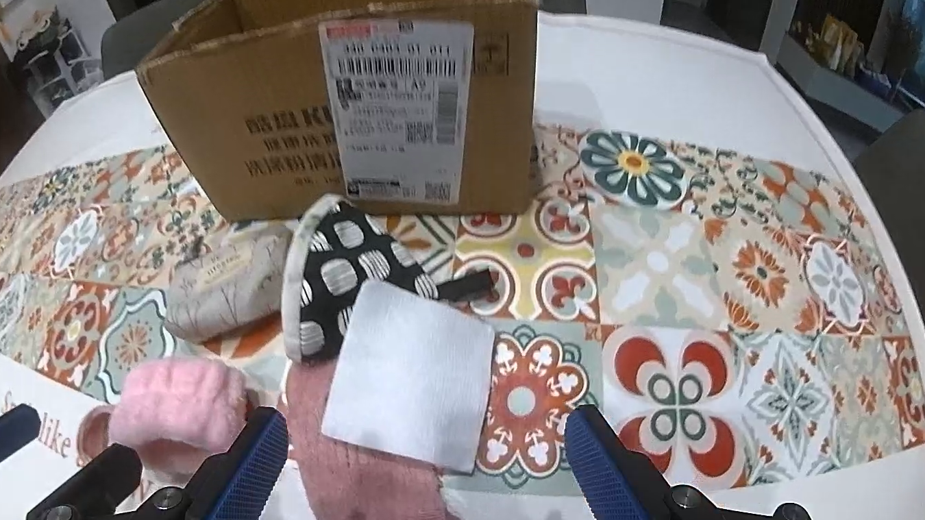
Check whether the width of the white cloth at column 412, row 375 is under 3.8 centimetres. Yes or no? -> no
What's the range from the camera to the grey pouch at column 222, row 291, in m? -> 0.237 metres
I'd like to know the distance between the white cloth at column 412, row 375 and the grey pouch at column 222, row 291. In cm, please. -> 13.0 centimetres
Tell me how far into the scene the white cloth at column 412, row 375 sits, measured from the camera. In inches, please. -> 7.8 inches
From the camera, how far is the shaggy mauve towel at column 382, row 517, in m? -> 0.172 metres
